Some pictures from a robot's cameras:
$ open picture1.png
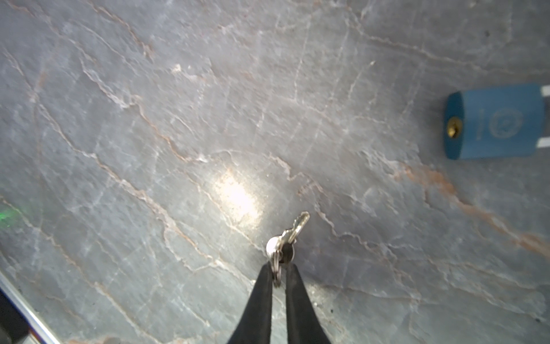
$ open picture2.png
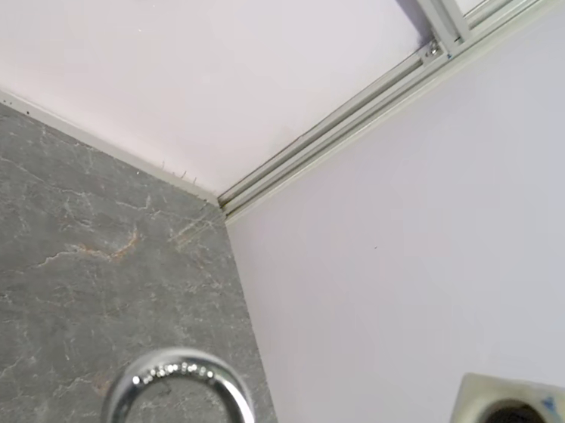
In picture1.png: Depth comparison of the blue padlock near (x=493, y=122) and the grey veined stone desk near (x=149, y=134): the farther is the grey veined stone desk.
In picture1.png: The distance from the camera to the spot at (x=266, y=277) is 81 mm.
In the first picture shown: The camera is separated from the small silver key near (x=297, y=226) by 97 mm.
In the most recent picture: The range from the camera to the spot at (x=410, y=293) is 714 mm.
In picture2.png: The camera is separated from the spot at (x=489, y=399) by 154 mm.
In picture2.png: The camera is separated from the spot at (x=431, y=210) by 739 mm.
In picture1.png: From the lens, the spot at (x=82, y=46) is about 105 mm away.
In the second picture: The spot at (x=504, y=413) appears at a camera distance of 153 mm.
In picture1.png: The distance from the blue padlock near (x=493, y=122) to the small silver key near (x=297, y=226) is 85 mm.
